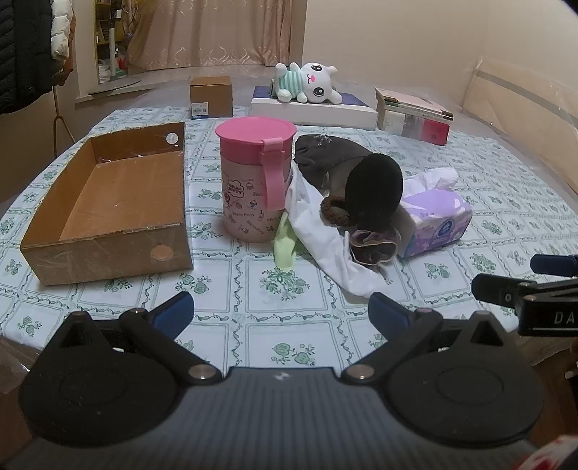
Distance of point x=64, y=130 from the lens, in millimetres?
1228
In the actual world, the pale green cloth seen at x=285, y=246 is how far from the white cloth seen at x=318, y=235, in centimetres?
4.1
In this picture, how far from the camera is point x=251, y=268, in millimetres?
300
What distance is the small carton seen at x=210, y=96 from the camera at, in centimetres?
67.2
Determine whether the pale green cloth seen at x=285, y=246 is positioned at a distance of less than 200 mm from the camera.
no
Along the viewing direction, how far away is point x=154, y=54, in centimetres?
174.7
